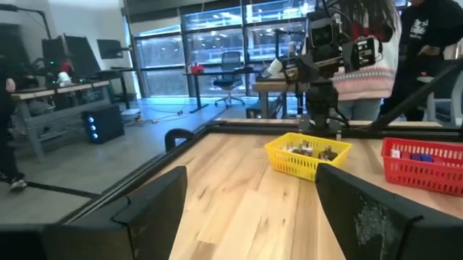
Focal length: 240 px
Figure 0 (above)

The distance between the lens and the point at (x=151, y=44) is 483 centimetres.
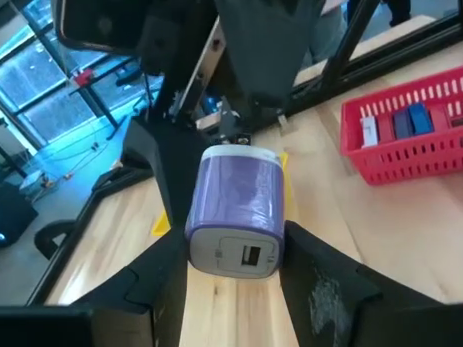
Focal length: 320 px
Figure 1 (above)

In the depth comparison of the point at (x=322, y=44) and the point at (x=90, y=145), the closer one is the point at (x=322, y=44).
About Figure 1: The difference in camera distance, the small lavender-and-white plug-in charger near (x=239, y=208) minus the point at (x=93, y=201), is -57 centimetres.
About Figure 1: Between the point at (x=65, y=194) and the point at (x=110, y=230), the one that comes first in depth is the point at (x=110, y=230).
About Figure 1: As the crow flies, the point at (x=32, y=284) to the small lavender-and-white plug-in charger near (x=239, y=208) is 273 centimetres.
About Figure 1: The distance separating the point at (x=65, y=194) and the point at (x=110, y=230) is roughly 335 centimetres.
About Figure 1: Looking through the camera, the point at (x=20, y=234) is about 316 centimetres away.
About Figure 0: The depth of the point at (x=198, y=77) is 486 centimetres.
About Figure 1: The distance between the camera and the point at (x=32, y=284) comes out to 224 centimetres.
